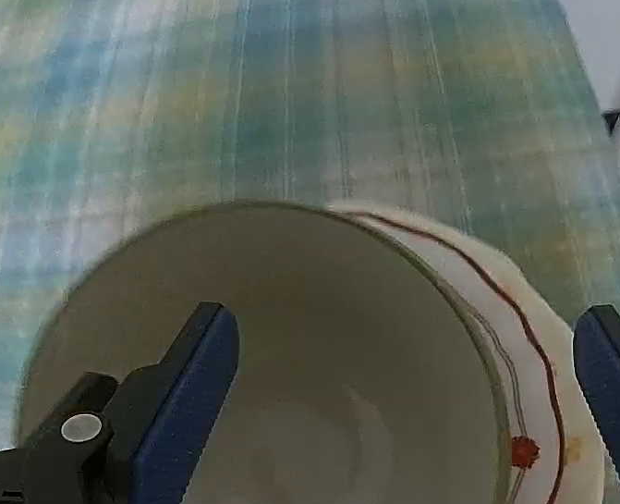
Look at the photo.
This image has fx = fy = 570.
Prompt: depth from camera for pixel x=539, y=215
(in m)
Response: about 0.261 metres

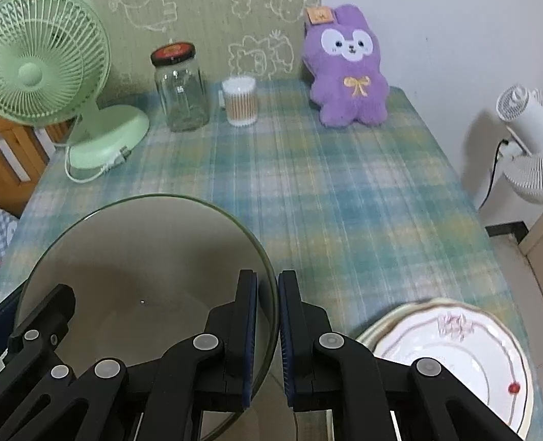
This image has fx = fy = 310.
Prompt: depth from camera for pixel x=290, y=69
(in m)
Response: about 0.559 metres

